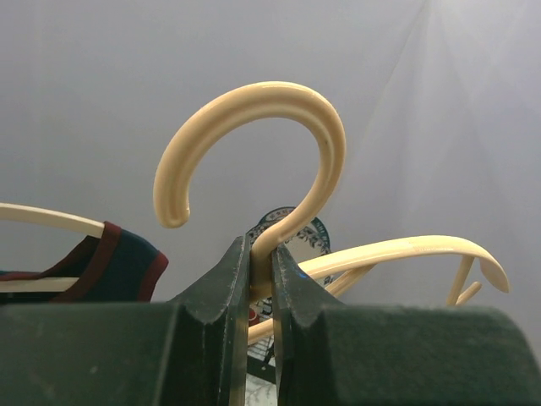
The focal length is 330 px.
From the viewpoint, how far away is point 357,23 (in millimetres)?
777

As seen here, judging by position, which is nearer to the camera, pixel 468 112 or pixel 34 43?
pixel 34 43

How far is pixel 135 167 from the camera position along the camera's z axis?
2.211 ft

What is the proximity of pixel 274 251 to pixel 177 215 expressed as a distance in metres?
0.042

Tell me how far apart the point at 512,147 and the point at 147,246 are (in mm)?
742

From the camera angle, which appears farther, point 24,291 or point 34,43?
point 34,43

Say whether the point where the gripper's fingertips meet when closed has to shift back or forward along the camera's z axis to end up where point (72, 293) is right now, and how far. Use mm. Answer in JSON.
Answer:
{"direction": "forward", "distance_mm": 226}

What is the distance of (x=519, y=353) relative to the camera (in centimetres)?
3.1

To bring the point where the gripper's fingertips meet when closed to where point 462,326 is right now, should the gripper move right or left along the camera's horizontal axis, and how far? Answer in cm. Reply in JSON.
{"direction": "right", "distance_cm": 2.1}

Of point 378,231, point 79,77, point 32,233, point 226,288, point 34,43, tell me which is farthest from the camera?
point 378,231

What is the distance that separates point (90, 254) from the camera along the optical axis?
372mm

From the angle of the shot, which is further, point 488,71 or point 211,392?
point 488,71

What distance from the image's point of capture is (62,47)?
1.678ft

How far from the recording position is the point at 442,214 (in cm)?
80.8

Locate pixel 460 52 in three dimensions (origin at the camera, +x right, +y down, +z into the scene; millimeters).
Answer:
(458, -359, 763)

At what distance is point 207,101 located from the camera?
2.244 ft

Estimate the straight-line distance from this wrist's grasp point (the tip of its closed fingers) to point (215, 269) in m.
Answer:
0.048

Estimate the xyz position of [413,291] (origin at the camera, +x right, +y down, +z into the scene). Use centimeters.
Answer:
(40.1, 22.8, 88.0)

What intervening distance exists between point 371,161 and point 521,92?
1.249 feet

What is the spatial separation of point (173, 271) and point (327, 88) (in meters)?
0.613

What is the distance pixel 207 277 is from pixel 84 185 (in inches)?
25.13

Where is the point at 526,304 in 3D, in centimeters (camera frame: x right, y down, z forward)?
(54.4, 20.5, 67.9)

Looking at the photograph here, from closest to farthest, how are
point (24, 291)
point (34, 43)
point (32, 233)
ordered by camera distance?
1. point (24, 291)
2. point (34, 43)
3. point (32, 233)

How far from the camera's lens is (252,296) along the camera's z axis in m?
0.133

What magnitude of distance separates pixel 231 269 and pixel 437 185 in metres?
0.840

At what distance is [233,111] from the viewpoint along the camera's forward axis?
0.286ft

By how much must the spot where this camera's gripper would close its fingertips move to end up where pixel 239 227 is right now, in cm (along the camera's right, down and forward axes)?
(-6.6, 4.3, 77.2)
